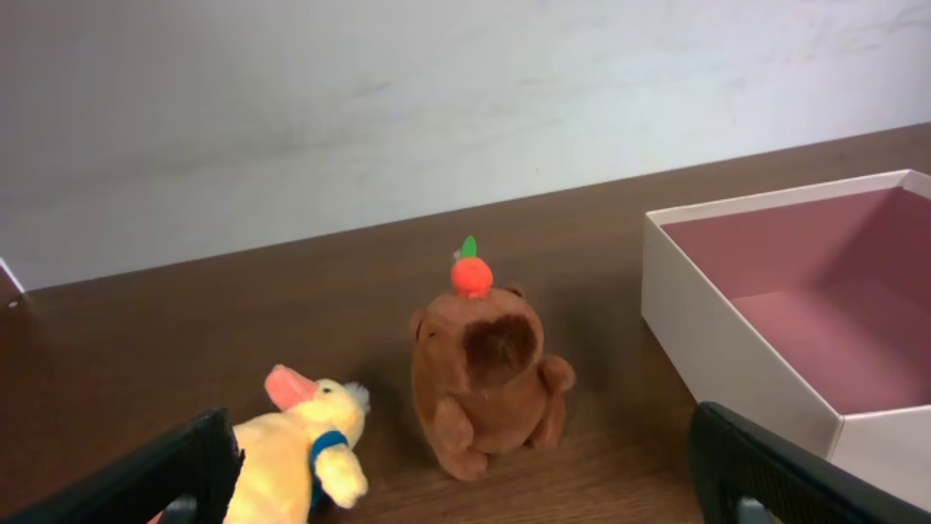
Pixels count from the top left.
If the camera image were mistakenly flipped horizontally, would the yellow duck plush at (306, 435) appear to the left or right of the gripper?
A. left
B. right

B

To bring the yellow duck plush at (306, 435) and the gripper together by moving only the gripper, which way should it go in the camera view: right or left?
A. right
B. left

B

